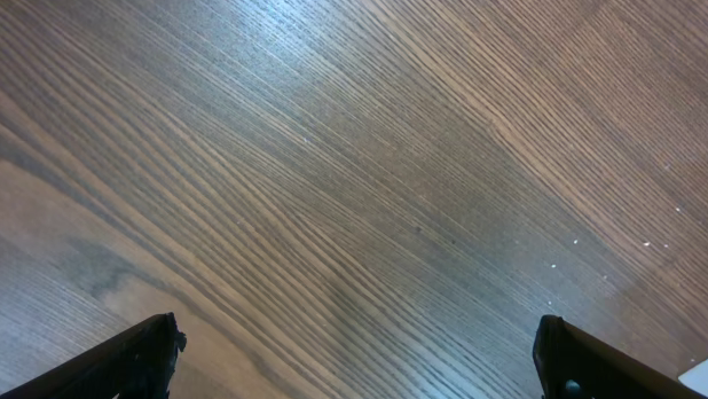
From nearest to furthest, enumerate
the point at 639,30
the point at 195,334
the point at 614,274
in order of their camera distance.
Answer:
the point at 639,30 → the point at 614,274 → the point at 195,334

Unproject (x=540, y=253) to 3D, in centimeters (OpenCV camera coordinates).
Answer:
(13.0, 3.8, 25.7)

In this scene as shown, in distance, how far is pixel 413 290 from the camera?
0.875 ft

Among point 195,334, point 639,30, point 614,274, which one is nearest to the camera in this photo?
point 639,30

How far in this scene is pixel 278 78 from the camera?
236 mm

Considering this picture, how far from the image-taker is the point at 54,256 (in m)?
0.273

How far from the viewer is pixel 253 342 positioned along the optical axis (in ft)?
0.927

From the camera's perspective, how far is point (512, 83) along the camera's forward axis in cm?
23.1

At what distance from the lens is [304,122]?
0.242 meters

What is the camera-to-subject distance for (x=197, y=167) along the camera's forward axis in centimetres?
25.2

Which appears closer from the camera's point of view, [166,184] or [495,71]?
[495,71]

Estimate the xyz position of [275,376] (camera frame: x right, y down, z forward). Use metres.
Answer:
(-0.061, 0.139, 0.289)

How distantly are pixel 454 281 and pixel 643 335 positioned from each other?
148 millimetres

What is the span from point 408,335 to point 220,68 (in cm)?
22.6

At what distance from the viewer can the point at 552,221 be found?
0.823 feet

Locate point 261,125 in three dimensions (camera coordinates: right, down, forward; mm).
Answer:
(-60, -48, 243)

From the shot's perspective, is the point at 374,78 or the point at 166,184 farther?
the point at 166,184

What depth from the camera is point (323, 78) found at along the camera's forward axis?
9.24 inches

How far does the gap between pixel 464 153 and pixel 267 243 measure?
148 millimetres

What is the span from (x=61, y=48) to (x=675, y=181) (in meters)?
0.408

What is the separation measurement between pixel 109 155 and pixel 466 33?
247mm

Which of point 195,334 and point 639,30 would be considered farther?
point 195,334

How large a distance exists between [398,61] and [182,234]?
0.618ft
